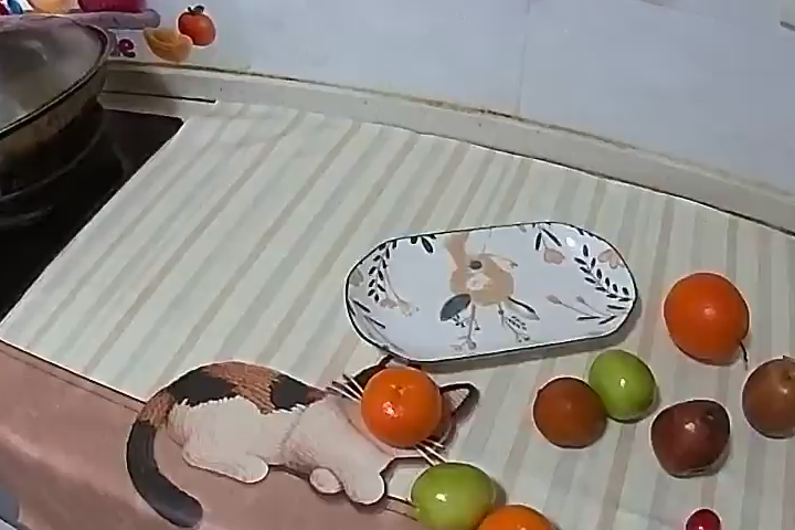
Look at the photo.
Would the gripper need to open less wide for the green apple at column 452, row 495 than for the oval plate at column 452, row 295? yes
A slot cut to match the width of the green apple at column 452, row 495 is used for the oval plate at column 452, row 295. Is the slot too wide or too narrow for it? too narrow
